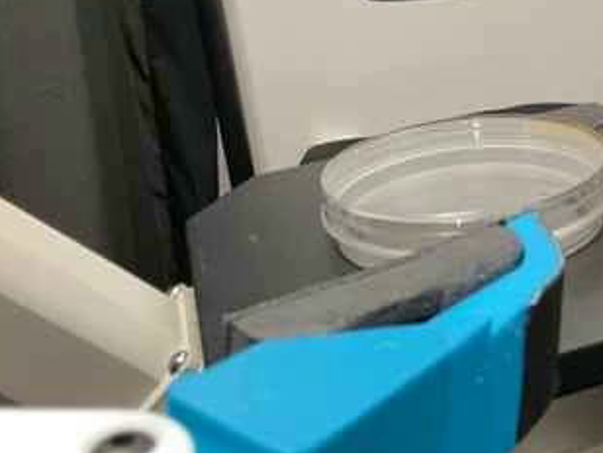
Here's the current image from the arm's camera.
- the dish at (x=464, y=177) depth value: 11 inches.
